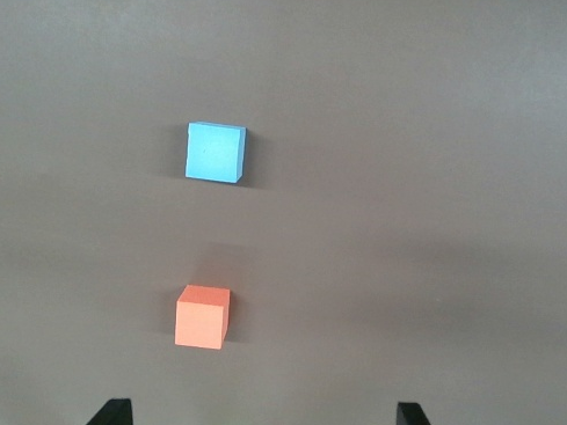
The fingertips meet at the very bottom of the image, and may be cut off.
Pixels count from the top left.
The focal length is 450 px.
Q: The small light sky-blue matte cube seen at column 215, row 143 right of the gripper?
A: No.
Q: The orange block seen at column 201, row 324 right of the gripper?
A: No.
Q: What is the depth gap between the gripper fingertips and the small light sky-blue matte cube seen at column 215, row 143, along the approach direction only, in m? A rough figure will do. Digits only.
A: 0.37
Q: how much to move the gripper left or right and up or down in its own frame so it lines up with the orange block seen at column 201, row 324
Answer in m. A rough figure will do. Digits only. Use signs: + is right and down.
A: [-0.11, 0.09]
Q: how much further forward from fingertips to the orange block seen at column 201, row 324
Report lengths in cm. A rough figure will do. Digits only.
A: 41
